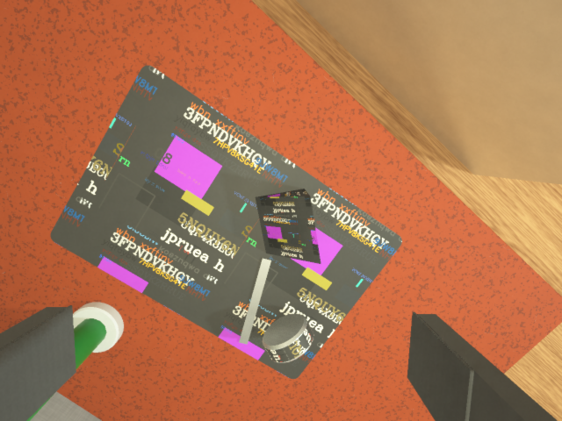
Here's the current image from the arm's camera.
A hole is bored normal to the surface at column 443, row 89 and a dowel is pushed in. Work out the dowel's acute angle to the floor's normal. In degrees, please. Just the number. 90
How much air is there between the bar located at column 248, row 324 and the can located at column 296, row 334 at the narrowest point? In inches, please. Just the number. 1.2
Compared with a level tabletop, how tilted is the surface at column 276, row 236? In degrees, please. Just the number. 47
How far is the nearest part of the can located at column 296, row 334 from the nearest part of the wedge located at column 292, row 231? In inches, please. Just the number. 4.4
